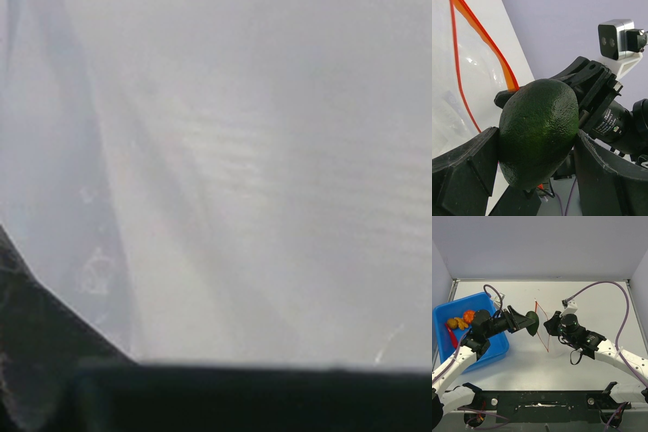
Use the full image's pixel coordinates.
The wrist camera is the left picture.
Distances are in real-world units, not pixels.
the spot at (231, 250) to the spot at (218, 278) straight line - 0.4 in
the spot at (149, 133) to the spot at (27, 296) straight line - 10.1 in
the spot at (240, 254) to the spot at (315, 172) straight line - 1.5 in
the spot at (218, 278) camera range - 13.5 in
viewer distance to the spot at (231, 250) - 13.5 in
